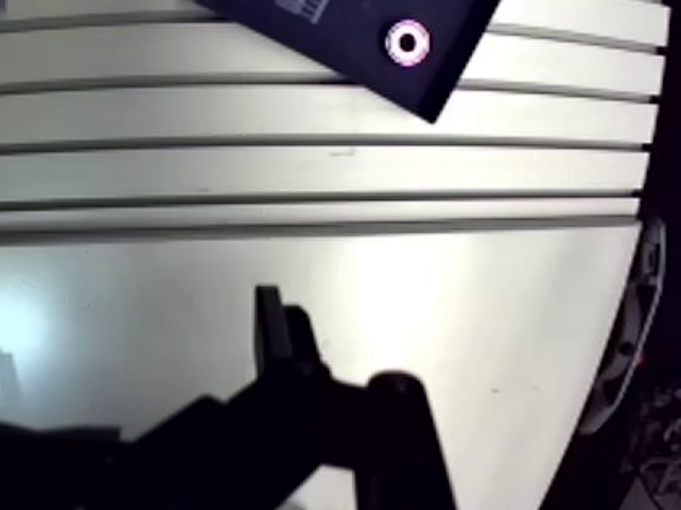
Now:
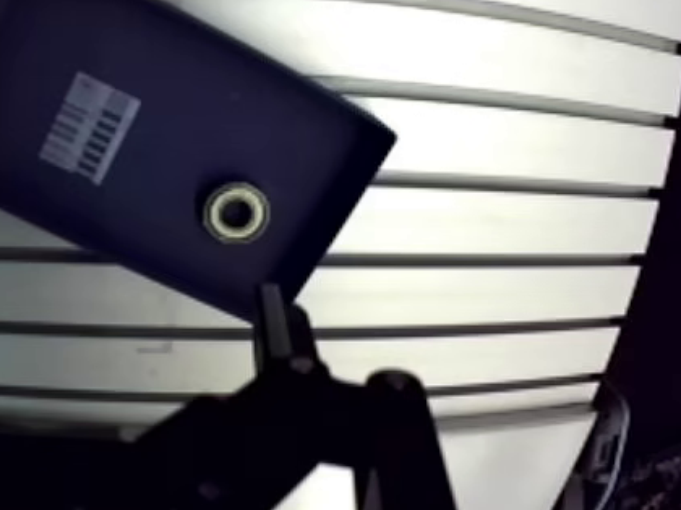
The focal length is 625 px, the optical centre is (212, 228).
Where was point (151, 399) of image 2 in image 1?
[339, 197]
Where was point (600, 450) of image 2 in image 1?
[648, 258]
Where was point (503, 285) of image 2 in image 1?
[569, 110]
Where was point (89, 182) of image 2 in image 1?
[309, 21]
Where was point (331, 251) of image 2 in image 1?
[461, 77]
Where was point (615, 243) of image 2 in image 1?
[638, 85]
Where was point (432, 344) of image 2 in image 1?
[525, 154]
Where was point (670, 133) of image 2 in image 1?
[667, 9]
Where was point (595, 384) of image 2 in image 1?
[637, 200]
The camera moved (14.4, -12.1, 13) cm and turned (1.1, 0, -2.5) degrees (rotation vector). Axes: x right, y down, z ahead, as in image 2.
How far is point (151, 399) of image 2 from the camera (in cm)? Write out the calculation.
In image 1: (339, 197)
Lens distortion: small
With the camera's turn undone = (339, 197) rotated by (-1.1, 0, 2.5) degrees = (340, 215)
Parallax in x = 340 − 151 = 189 px
Pixels from centre = 340 − 212 = 128 px
Depth = (focal length × move right − pixels from centre × move ahead) / parallax = (625 × 14.4 − 128 × 13) / 189 = (9000 − 1664) / 189 = 7336 / 189 = 38.8 cm
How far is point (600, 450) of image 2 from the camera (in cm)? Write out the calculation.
In image 1: (648, 258)
Lens distortion: too large to triangulate
Depth by eye ≈ 41.4 cm
